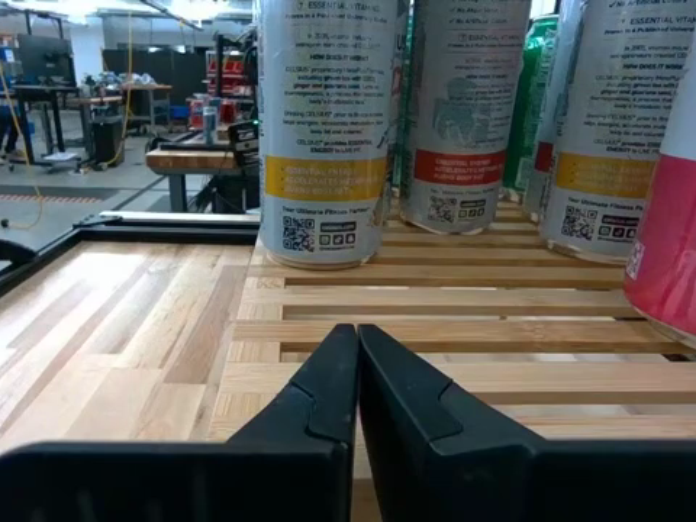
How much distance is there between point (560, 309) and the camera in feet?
0.618

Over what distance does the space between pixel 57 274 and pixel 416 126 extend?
0.554 metres

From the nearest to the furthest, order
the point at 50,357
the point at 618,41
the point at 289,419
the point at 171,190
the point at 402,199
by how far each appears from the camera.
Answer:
the point at 289,419 → the point at 618,41 → the point at 402,199 → the point at 50,357 → the point at 171,190

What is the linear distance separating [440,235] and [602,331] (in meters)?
0.111

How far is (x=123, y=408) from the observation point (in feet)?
1.187

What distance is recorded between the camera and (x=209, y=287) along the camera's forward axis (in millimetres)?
590

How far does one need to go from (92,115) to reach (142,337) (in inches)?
223.74

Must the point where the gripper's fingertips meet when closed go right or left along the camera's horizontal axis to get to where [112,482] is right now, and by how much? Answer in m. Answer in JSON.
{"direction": "left", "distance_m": 0.020}

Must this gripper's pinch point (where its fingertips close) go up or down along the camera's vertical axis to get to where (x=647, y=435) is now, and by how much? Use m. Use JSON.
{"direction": "down", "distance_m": 0.023}

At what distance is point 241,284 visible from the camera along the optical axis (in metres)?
0.606

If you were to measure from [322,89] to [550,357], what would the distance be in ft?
0.417

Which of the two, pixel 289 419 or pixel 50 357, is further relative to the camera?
pixel 50 357

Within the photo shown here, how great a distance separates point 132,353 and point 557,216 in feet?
1.262

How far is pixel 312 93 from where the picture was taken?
7.16 inches

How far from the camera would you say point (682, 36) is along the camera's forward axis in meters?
0.200

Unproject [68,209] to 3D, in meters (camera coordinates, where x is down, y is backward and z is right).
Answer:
(-0.433, -3.778, -2.346)

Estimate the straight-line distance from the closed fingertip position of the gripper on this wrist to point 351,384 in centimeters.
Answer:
3.5

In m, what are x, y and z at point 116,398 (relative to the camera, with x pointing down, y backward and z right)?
(0.113, -0.373, -0.191)

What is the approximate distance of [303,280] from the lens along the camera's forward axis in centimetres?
19.7

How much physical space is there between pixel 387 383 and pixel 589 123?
19.5cm

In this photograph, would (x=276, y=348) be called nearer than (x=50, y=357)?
Yes

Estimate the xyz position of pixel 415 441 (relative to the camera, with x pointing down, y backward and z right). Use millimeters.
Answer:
(25, -65, 9)

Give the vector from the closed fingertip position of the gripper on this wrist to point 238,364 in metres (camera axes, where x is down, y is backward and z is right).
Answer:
(0.011, -0.028, -0.035)

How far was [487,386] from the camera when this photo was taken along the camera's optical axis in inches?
5.29

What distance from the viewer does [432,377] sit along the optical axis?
0.254 feet

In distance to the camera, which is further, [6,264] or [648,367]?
[6,264]

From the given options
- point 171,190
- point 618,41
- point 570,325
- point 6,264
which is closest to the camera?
point 570,325
